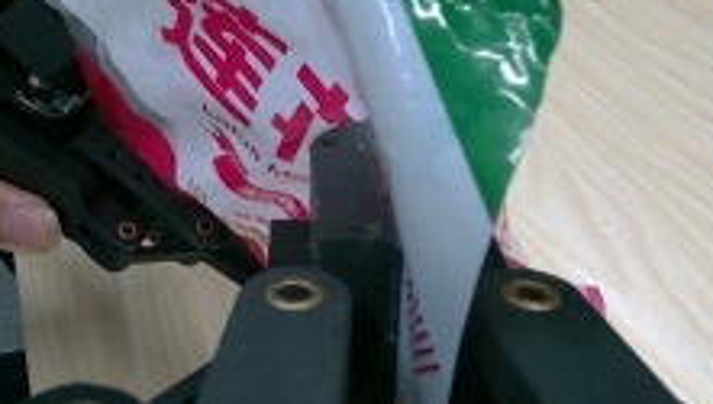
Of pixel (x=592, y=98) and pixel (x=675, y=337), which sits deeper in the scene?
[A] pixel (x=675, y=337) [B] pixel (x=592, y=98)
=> [B]
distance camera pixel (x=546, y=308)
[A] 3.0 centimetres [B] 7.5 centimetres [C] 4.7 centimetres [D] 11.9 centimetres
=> [B]
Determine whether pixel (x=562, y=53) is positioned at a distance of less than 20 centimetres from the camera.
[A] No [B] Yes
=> [A]
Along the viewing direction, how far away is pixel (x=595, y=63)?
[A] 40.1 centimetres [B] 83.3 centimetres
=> [A]
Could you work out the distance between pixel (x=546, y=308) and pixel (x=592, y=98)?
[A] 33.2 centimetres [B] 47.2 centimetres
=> [A]
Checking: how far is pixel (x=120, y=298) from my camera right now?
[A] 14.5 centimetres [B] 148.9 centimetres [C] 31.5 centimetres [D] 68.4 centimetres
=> [C]
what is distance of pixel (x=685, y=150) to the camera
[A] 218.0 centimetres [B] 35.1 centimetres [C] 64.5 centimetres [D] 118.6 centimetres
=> [B]
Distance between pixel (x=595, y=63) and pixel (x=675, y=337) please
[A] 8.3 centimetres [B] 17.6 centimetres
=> [B]
